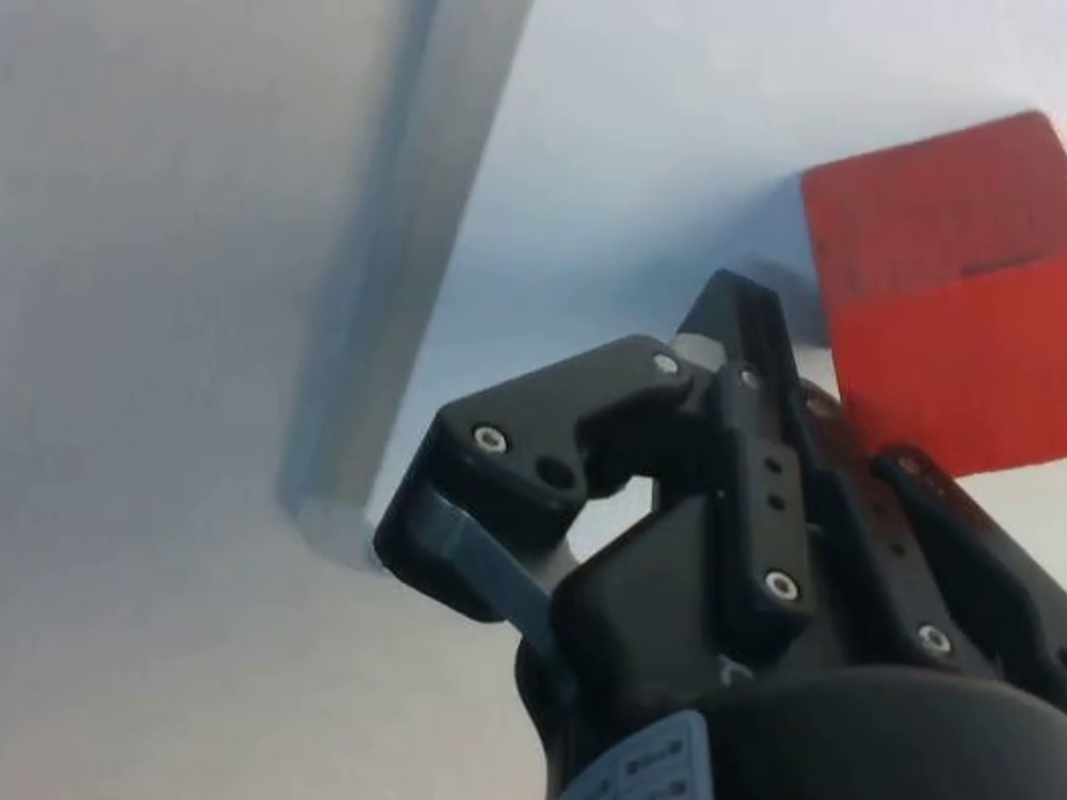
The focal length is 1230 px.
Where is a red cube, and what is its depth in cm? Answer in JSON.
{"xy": [960, 284], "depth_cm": 21.8}
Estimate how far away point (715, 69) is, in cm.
25.1
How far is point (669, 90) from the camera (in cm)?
25.4
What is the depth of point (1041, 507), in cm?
33.4
